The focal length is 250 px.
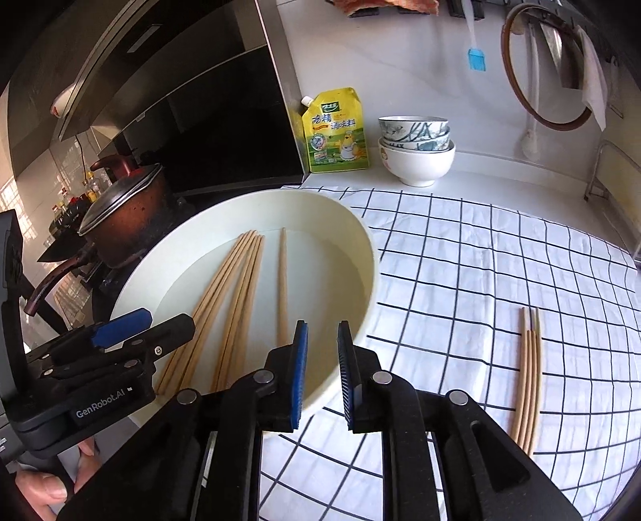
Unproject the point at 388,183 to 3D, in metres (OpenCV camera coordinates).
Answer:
(0.120, -0.161, 0.411)

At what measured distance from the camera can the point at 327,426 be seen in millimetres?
172

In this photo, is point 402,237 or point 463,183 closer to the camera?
point 402,237

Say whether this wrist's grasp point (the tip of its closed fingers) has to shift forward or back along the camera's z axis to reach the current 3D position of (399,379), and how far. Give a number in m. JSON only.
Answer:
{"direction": "back", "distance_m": 0.056}

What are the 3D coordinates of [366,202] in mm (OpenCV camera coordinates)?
(67, -107, 360)

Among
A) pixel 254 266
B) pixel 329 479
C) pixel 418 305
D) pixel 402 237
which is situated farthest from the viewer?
pixel 402 237

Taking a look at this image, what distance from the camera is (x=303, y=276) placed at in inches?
10.20

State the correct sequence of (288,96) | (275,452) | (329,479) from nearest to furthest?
(329,479) < (275,452) < (288,96)

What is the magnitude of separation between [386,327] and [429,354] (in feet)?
0.161

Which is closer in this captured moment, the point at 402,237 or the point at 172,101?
the point at 402,237

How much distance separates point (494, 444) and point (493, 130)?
51.5 centimetres

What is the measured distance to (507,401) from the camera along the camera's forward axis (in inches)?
5.69

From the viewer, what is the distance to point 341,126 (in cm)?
42.5

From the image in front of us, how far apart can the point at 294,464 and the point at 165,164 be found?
74.8 cm

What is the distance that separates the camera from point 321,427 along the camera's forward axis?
0.172 meters

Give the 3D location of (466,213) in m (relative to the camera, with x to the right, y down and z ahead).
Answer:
(0.205, -0.086, 0.298)

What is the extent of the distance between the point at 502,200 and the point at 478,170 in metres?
0.108

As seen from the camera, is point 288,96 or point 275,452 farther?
point 288,96

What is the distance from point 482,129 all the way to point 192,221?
52.7cm

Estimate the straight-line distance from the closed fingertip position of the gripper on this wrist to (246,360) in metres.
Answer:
0.106

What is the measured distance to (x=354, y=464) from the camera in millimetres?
146

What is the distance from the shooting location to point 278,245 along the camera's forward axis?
0.300 meters

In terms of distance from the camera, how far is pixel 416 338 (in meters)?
0.210

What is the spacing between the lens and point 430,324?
0.216m

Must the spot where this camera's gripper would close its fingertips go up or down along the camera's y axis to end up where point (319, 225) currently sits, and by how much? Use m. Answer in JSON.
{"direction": "up", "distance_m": 0.092}

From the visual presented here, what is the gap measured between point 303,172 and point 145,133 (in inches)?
19.76

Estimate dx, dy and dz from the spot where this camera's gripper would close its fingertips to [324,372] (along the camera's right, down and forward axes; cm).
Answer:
(0.1, 4.2, 5.5)
